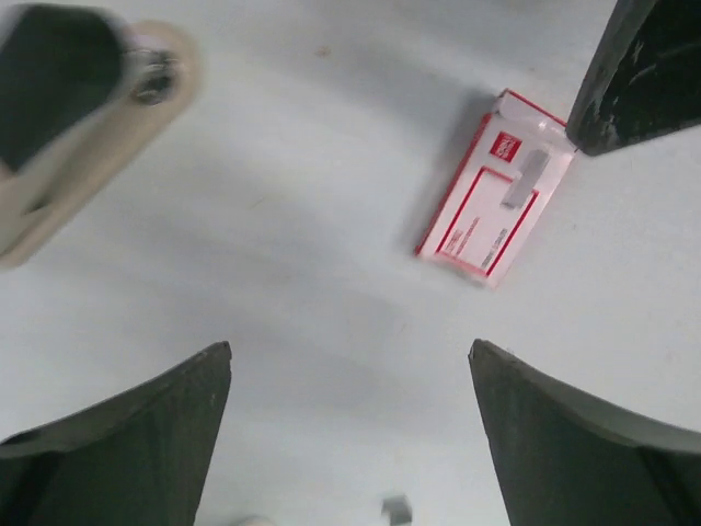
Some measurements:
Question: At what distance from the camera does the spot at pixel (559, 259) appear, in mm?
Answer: ~189mm

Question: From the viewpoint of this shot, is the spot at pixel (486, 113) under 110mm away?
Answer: no

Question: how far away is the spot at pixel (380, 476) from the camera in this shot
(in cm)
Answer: ~23.9cm

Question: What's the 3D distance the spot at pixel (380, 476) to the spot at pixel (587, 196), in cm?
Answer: ~17.9cm

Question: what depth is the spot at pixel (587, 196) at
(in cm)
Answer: ~17.8cm

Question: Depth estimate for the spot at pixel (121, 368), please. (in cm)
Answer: ~23.0cm

